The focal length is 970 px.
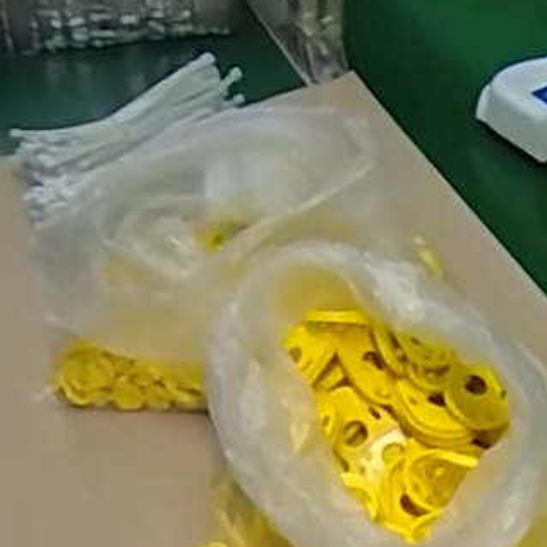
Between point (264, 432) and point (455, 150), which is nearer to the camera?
point (264, 432)

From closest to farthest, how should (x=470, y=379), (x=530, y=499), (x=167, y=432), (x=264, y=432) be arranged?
(x=530, y=499)
(x=264, y=432)
(x=470, y=379)
(x=167, y=432)

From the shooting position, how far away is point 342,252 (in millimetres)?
542

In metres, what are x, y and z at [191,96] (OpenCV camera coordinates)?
(-0.064, -0.137, 0.752)

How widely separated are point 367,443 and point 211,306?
11.4 cm

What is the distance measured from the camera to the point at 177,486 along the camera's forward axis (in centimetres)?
58.2

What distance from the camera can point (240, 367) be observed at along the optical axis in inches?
19.81

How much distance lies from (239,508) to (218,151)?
231 mm

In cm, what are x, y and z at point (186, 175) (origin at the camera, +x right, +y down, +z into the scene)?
(-5.6, -6.3, 62.7)

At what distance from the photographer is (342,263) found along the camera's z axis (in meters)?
0.54

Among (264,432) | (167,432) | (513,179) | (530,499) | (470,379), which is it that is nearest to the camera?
(530,499)

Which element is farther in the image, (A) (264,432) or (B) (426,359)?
(B) (426,359)

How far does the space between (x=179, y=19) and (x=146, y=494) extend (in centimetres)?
46.0

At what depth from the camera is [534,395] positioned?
40.2cm

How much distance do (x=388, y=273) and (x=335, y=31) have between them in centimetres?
39.9

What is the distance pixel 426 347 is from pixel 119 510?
0.21 metres

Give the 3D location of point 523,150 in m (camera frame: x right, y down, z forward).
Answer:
(0.203, -0.099, 0.773)

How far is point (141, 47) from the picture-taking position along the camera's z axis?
0.89 metres

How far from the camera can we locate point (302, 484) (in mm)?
443

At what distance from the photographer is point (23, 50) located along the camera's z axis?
0.87 meters

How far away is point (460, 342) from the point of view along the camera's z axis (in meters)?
0.46

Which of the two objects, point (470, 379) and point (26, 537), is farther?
point (26, 537)

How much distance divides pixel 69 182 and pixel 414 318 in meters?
0.29
